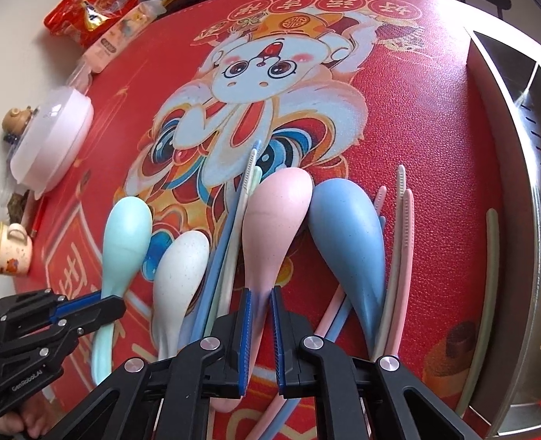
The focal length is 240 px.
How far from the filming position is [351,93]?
159 mm

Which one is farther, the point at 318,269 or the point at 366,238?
the point at 318,269

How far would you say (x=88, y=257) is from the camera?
0.665 ft

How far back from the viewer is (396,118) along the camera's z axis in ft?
0.463

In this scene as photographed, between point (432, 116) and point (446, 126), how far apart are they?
0.012 metres

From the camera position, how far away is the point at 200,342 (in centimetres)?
7.5

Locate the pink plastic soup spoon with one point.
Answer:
(275, 225)

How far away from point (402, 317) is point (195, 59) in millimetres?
342

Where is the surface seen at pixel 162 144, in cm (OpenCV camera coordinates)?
(-10.3, -7.4, 21.1)

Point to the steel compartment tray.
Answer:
(530,213)

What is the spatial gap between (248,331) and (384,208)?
9.7 cm

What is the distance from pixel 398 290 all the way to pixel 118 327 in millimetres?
207

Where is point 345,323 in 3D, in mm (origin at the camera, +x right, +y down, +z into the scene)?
(39, 52, 113)

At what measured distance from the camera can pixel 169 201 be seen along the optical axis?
0.594 ft

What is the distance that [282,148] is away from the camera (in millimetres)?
162

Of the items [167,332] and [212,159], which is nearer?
[167,332]

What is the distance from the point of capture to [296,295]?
12.7 cm

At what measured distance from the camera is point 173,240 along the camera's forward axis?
16.7 centimetres

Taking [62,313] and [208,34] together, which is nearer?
[62,313]
